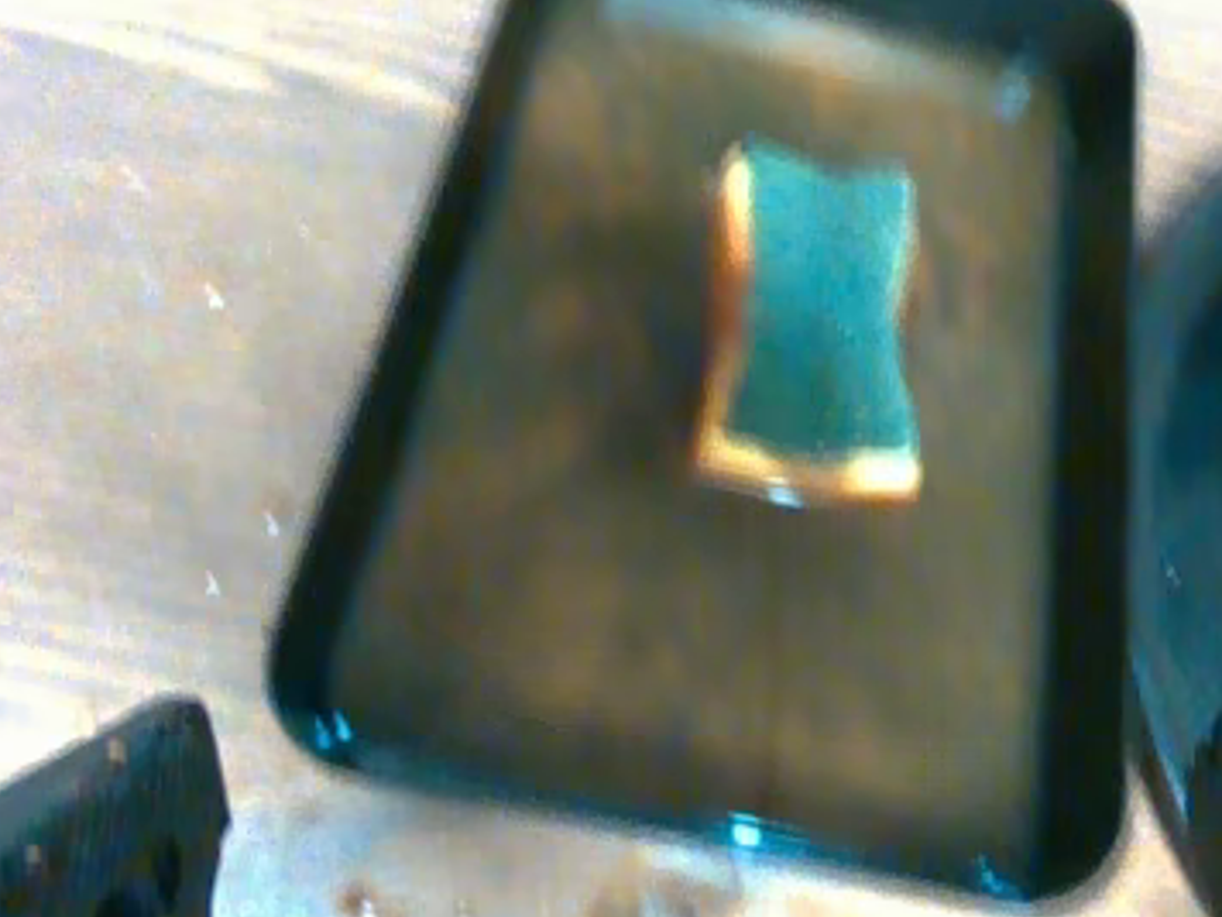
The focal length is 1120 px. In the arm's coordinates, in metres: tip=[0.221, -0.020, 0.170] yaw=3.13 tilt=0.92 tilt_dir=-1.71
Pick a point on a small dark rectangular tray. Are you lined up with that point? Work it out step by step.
Small dark rectangular tray: pixel (605, 640)
Going straight down, the gripper lands at: (571, 847)
Offset right in the picture ~ 0.004 m
Offset up in the picture ~ 0.047 m
Picture right, in the arm's axes = (cos(yaw), sin(yaw)) = (cos(3.13), sin(3.13)) = (-1.000, 0.012)
Picture up, in the arm's axes = (-sin(yaw), cos(yaw)) = (-0.012, -1.000)
Move = offset right * picture right + offset up * picture up = 0.004 * (-1.000, 0.012) + 0.047 * (-0.012, -1.000) = (-0.005, -0.047) m
New position = tip + move = (0.221, -0.020) + (-0.005, -0.047) = (0.216, -0.067) m
Distance to move = sqrt((-0.005)**2 + (-0.047)**2) = 0.047 m
Lined up (within 0.02 m)? 0.047 >= 0.02, so no
